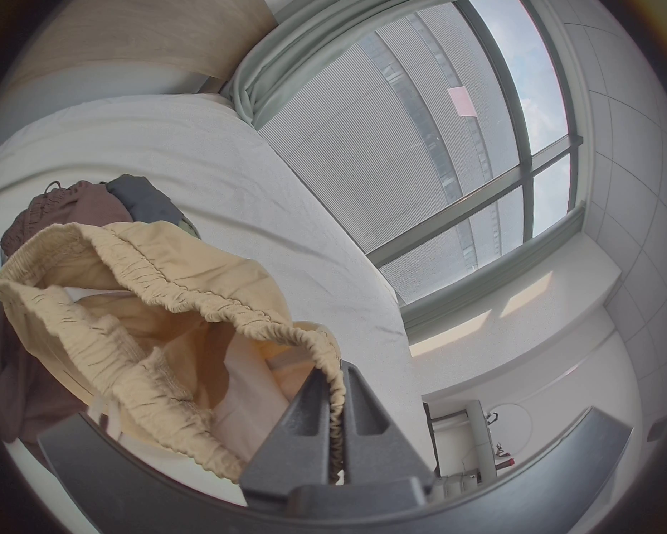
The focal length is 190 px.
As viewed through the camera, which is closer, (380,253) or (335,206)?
(335,206)

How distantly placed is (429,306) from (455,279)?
387 mm

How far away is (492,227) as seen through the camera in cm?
133.9

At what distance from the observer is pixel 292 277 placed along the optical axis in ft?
1.745

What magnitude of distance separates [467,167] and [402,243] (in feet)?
2.607

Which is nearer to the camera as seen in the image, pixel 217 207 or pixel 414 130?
pixel 217 207

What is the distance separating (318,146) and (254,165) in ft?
1.832

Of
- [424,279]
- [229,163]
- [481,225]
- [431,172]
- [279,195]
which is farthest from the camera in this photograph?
[424,279]

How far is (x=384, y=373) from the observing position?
2.343ft

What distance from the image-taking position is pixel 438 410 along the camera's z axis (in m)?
1.747

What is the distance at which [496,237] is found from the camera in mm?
1408

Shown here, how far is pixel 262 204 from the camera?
57.5 centimetres

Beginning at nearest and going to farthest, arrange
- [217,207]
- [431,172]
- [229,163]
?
[217,207], [229,163], [431,172]

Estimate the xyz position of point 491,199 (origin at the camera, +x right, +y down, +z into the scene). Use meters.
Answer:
(1.223, -0.524, 1.120)

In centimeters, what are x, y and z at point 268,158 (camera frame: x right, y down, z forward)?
(-31.4, -52.7, 79.4)

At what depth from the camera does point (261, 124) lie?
84.7 cm

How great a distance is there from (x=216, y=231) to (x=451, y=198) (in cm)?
158.4

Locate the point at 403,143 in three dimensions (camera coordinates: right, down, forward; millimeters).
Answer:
(459, -801, 1029)

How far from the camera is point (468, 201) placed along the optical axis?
1.225 meters

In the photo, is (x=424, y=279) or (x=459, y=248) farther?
(x=424, y=279)

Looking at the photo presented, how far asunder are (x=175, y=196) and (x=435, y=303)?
2077 mm

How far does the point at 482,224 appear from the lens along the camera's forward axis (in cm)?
131.4

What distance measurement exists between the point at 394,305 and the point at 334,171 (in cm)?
110.4
